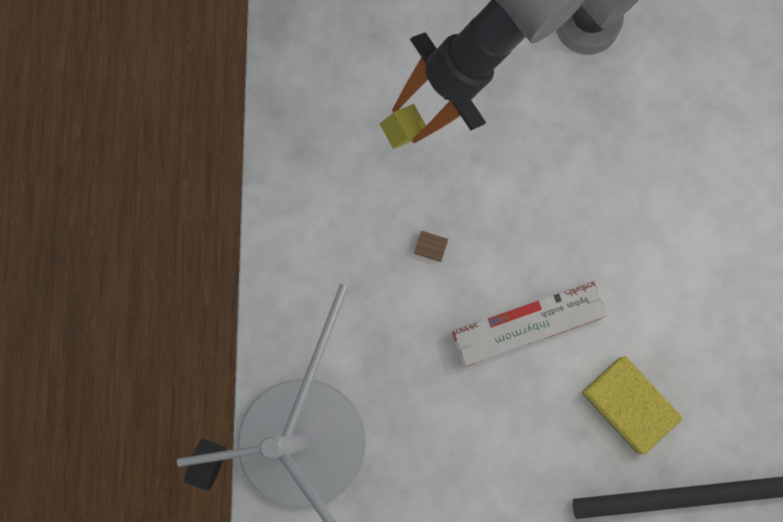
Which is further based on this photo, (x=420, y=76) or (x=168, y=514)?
(x=168, y=514)

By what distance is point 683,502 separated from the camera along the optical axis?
128.2cm

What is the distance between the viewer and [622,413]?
1.292 meters

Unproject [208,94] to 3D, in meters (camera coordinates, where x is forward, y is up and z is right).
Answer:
(2.322, 0.369, -0.405)

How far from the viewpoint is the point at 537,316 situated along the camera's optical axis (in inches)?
51.51

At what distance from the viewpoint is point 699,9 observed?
4.616ft

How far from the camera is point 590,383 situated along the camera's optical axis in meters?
1.325

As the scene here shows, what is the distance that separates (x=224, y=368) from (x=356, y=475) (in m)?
0.977

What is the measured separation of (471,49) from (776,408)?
2.062 ft

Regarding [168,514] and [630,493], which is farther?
[168,514]

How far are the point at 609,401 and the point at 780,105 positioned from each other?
1.507 ft

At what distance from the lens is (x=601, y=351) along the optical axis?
133.6 centimetres

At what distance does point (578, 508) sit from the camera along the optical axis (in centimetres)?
128.1

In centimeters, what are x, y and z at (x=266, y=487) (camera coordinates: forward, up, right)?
(129.8, -28.0, -15.5)

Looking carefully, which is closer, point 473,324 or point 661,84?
point 473,324

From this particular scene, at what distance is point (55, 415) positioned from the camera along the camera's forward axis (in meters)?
2.214

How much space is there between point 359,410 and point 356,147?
1.124ft
